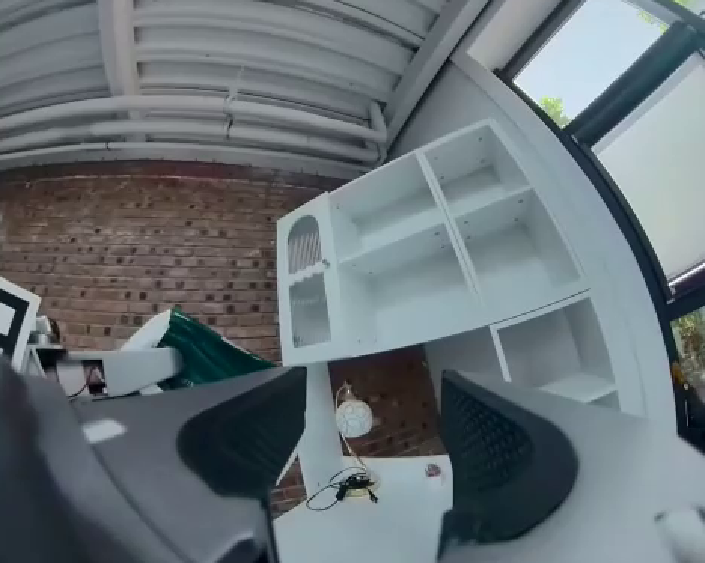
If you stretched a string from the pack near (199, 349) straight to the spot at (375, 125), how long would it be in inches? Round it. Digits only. 62
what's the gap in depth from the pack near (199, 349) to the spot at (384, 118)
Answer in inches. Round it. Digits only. 48
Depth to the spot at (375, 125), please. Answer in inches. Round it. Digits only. 50
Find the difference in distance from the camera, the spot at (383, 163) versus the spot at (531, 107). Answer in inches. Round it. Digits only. 32
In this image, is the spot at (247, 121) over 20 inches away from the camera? Yes.
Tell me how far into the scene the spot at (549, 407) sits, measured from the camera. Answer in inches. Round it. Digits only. 2
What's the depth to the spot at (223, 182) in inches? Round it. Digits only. 48
